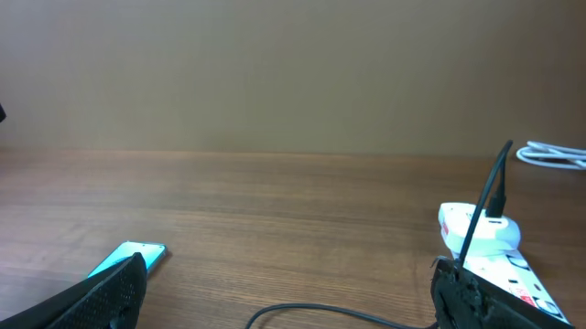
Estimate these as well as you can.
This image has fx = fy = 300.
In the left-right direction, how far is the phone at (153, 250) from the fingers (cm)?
The lateral move that lines the hand up with the phone at (153, 250) is 17.4 cm to the left.
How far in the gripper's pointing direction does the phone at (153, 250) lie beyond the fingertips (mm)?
To be level with the phone at (153, 250), the gripper must still advance 220 mm.
